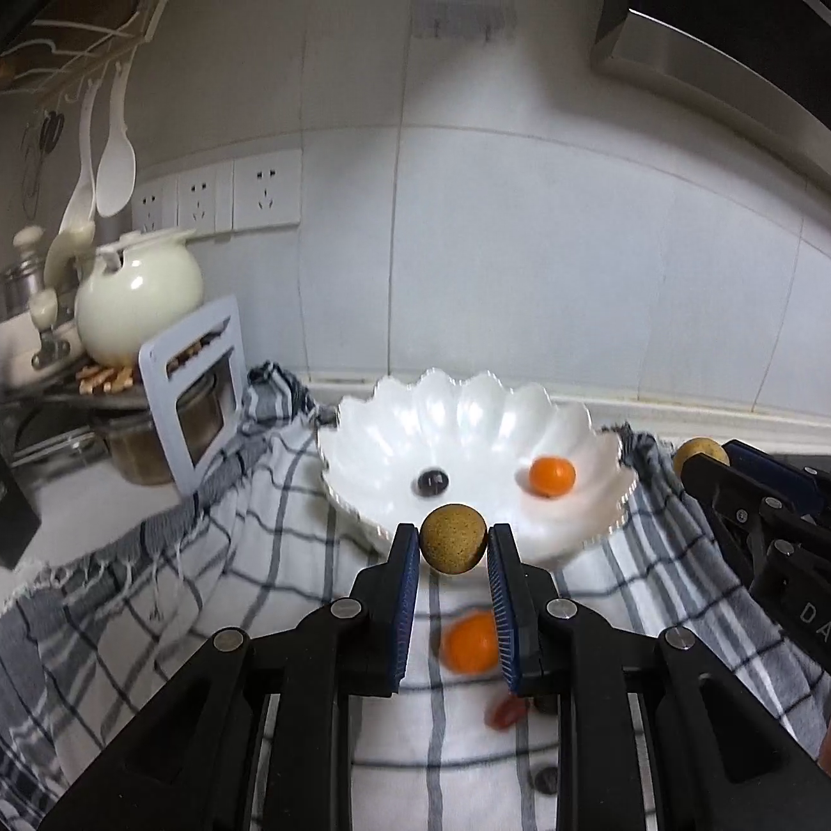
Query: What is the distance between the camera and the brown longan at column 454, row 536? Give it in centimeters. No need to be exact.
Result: Approximately 12 centimeters.
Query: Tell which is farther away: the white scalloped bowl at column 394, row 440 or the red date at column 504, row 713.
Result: Looks like the white scalloped bowl.
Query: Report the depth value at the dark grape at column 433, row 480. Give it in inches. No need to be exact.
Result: Roughly 14 inches.
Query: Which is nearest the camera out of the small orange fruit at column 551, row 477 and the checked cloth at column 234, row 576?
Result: The checked cloth is nearer the lens.
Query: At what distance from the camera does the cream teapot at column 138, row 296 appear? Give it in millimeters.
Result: Roughly 262 millimeters from the viewpoint.
